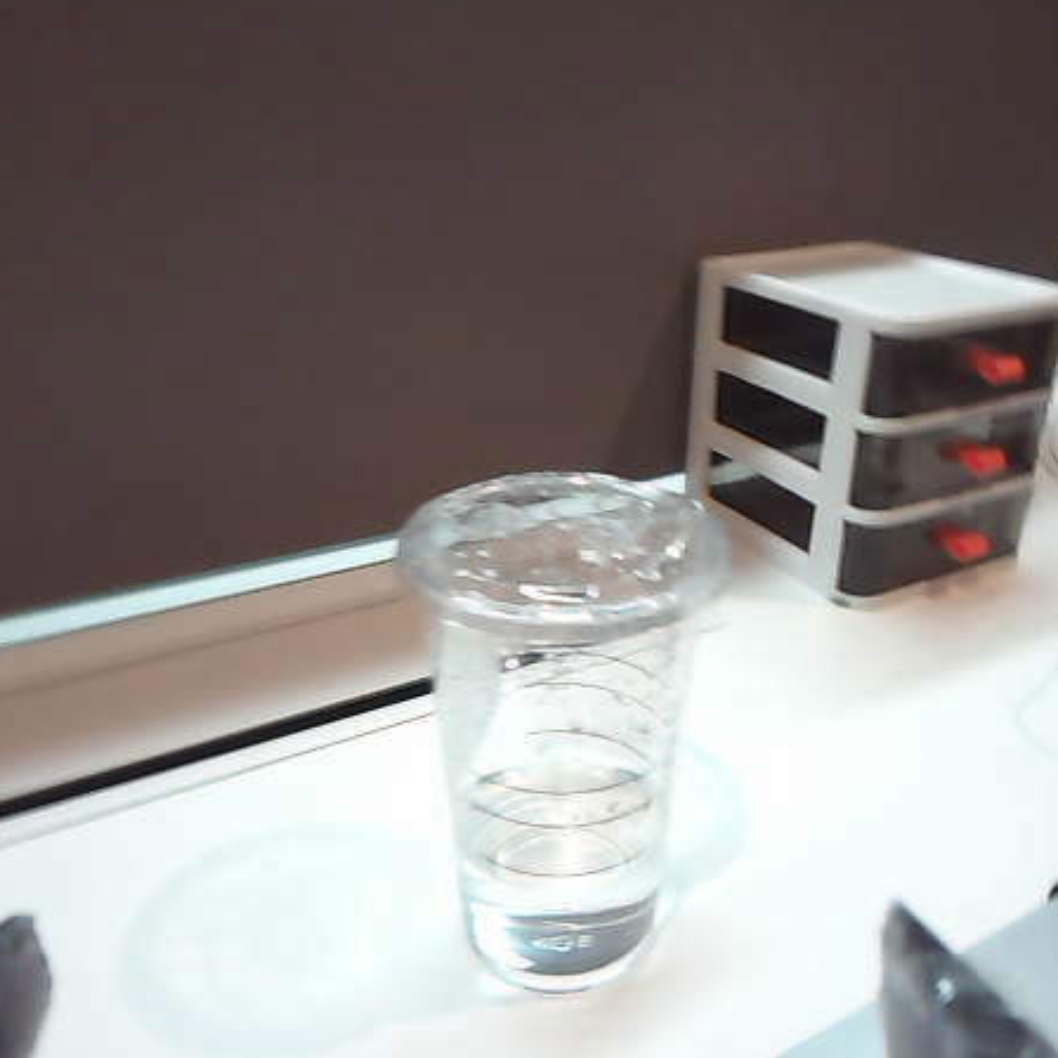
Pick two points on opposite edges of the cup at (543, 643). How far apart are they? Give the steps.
Actual size ≈ 15.9 cm
Edge pixels: (481, 957), (578, 473)
Size in the image = √((578 − 481)² + (957 − 473)²) = 494 px
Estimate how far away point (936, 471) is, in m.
0.553
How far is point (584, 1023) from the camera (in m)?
0.327
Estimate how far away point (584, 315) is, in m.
0.603
